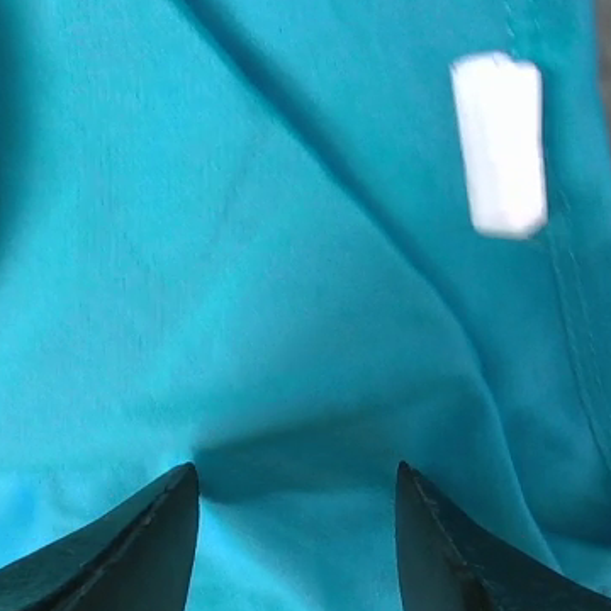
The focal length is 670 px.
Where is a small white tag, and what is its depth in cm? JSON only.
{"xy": [498, 89], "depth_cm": 11.0}
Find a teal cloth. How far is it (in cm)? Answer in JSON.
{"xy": [90, 241], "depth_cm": 13.3}
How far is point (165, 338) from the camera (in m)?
0.140
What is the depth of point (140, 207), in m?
0.129
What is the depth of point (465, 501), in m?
0.143
